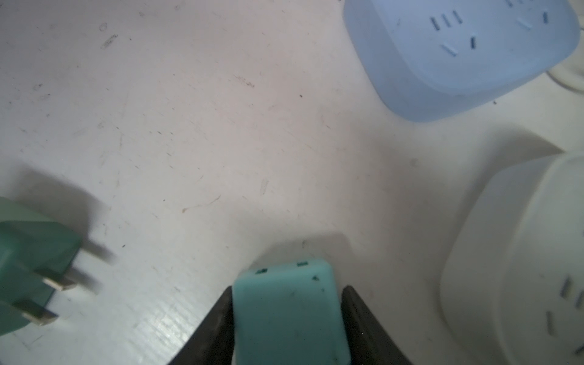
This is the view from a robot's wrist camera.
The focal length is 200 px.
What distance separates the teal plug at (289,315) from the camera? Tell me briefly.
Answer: That's 3.0 inches.
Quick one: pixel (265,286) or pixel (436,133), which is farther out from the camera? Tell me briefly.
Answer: Pixel (436,133) is further.
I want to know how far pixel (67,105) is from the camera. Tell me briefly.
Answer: Its depth is about 4.4 inches.
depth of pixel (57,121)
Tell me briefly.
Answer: Pixel (57,121) sits about 4.3 inches away.
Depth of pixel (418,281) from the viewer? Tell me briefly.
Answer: Pixel (418,281) sits about 4.1 inches away.
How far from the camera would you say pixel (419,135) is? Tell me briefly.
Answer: 4.6 inches or so.
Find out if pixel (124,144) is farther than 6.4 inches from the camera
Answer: no
